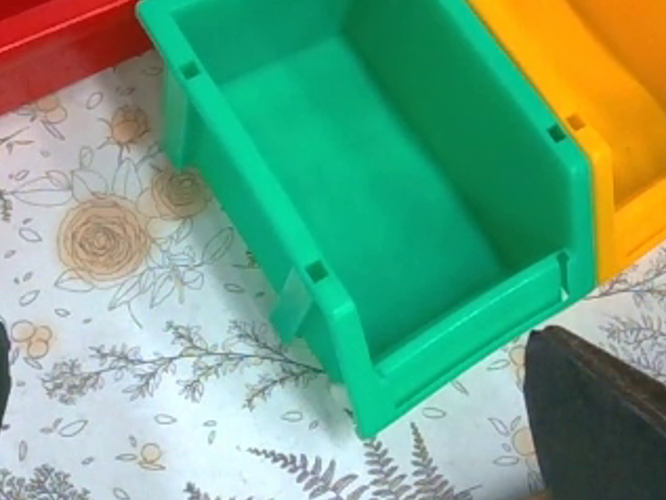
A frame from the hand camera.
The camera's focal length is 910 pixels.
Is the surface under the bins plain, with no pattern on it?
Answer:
No, it has a floral pattern.
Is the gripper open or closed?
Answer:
The gripper looks open, with its dark fingers apart at the left and right edges.
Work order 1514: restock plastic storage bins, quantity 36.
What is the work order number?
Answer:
1514
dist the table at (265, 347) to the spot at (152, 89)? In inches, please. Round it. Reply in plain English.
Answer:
Best guess: 5 inches.
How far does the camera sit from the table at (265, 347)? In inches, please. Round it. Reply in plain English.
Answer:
Estimated at 15 inches.
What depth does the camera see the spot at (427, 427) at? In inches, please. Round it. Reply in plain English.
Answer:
That's 15 inches.
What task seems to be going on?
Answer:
Possibly sorting items into coloured bins
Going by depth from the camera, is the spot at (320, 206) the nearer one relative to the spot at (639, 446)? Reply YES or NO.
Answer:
NO
